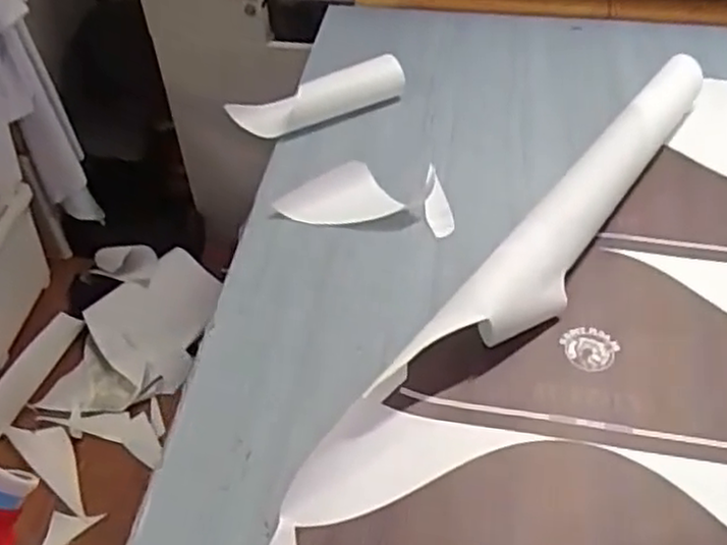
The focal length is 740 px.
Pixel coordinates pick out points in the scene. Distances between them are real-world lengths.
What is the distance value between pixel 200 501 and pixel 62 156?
1.186 m

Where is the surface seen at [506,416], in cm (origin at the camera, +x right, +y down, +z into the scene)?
(16.3, 16.3, 84.2)

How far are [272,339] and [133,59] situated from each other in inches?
42.89

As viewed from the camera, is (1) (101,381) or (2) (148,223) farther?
(2) (148,223)

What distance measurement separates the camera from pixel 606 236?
3.408 feet

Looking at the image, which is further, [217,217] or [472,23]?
[217,217]

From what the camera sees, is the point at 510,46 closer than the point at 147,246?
Yes

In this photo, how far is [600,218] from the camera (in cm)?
103.6

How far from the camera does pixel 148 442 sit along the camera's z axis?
1633 millimetres

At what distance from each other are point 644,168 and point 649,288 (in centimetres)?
24.3

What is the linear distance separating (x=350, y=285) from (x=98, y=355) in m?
0.975

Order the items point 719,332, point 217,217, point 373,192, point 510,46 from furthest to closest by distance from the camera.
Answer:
1. point 217,217
2. point 510,46
3. point 373,192
4. point 719,332

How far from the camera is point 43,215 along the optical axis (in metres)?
1.865

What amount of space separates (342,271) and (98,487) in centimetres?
86.5

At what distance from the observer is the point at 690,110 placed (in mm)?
1218

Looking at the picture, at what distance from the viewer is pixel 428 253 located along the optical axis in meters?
1.037

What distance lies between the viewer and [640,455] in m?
0.807

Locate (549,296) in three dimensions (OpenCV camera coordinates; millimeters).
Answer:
(232, 31, 927)

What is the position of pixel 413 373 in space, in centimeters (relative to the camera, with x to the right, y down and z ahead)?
(5.7, 11.3, 83.5)

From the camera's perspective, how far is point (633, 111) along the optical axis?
43.88 inches

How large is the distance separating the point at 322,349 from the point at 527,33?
2.625ft

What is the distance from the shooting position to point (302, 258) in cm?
102.6

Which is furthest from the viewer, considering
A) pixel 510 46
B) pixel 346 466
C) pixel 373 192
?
pixel 510 46
